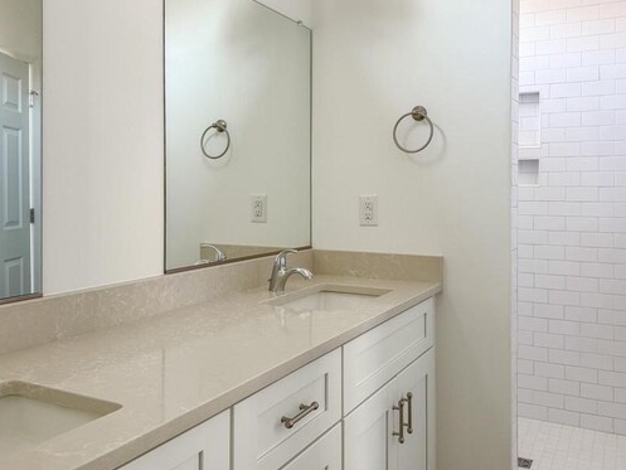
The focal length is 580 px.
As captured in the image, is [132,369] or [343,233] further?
[343,233]

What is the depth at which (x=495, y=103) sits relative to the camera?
2.07 m

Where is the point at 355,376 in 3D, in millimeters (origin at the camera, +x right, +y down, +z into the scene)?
(110, 363, 1498)

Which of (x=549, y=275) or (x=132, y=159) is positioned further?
(x=549, y=275)

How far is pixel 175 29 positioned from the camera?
1.73m

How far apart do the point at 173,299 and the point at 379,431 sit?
70 cm

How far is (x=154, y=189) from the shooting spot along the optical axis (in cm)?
166

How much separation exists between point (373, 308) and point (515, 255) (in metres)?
0.76

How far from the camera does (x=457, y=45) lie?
2.13 metres

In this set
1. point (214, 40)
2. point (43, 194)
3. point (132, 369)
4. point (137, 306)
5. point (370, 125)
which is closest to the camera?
point (132, 369)

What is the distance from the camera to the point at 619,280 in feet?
9.78

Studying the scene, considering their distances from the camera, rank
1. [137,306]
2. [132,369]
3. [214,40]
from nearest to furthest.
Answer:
[132,369]
[137,306]
[214,40]

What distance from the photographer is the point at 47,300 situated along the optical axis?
133 cm

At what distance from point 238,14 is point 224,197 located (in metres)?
0.65

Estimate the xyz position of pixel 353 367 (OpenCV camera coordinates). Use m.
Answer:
(0.10, 0.34, 1.48)

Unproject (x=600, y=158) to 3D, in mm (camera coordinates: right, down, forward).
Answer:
(1496, -401, 3005)

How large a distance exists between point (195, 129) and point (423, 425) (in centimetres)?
127

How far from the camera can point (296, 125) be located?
2.36m

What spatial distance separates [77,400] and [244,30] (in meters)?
1.51

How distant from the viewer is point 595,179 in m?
3.02

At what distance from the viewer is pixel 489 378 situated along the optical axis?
2.11m

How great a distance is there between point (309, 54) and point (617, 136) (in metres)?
1.69

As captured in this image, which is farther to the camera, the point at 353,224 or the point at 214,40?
the point at 353,224
